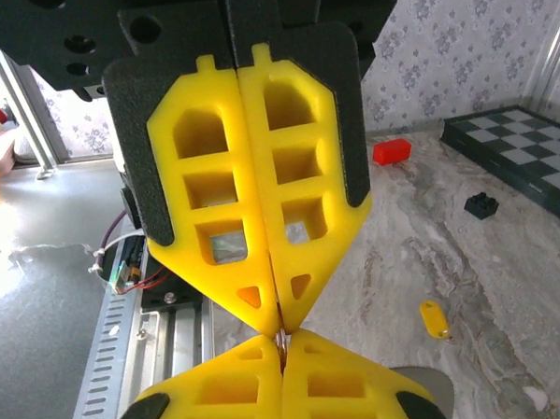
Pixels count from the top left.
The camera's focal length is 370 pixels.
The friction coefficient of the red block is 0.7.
Operator: In the actual world, point (409, 232) is how far from point (310, 152)? Use cm. Leave out the unit.
Robot: 46.5
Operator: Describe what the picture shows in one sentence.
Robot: Yellow gripper fingers are seen above a marbled grey surface with a red block, a small black object, a small yellow object and a checkered board, with wires and a metal rail to the left.
Operator: Judging from the image, how far is the point at (433, 318) from point (189, 272)? Use cm. Leave out the unit.
Robot: 38.0
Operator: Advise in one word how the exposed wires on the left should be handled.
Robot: Carefully
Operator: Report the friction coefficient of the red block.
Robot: 0.7
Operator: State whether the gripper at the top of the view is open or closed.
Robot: It is closed
Operator: Please report the distance between the lens and point (78, 280). Use cm. Leave out the unit.
Robot: 46.3
